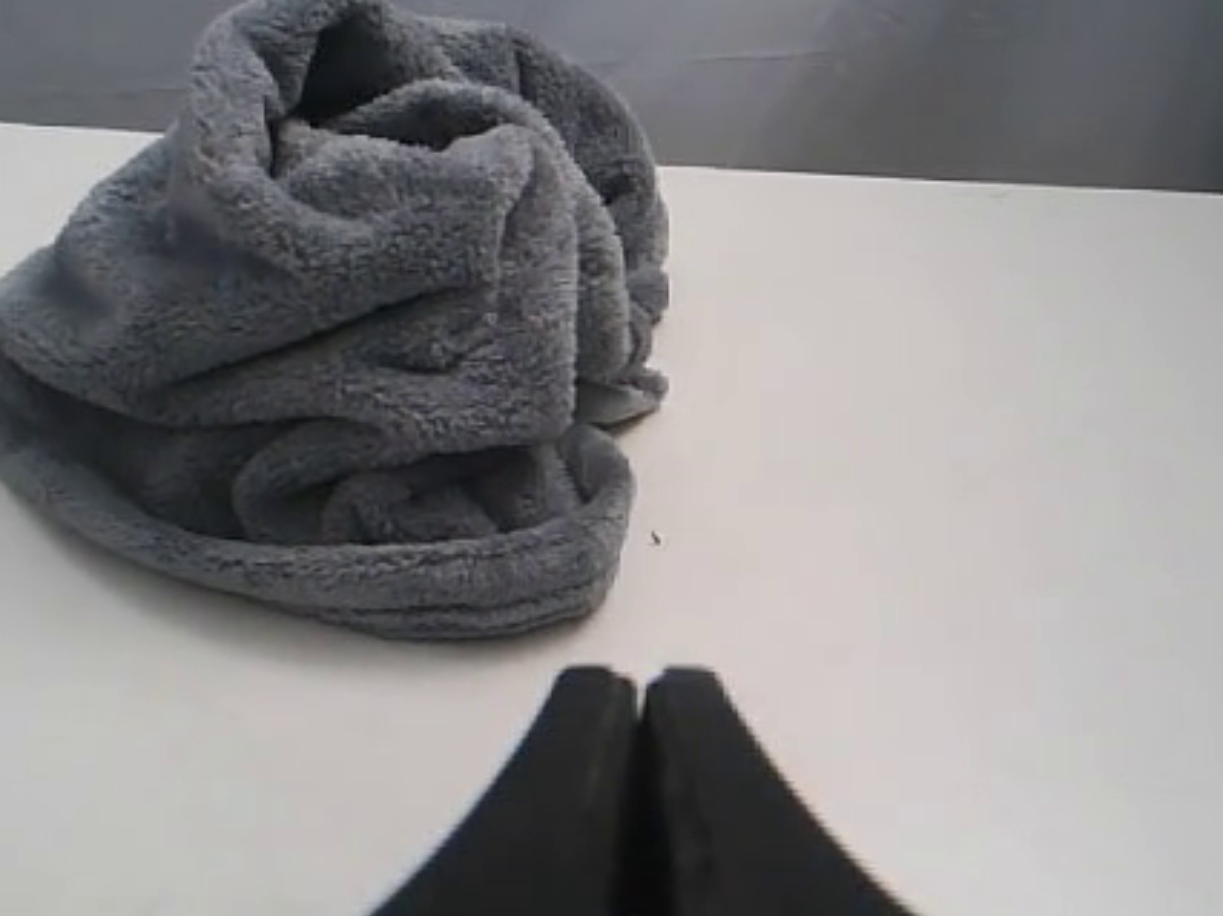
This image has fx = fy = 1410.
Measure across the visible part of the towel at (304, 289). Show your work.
Actual size ≈ 19.6 cm
Endpoints: (74, 213), (657, 407)
Size in pixels = √((657 - 74)² + (407 - 213)²) = 614 px
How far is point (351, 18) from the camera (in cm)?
44.0
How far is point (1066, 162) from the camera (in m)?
1.140
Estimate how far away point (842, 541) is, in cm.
43.9
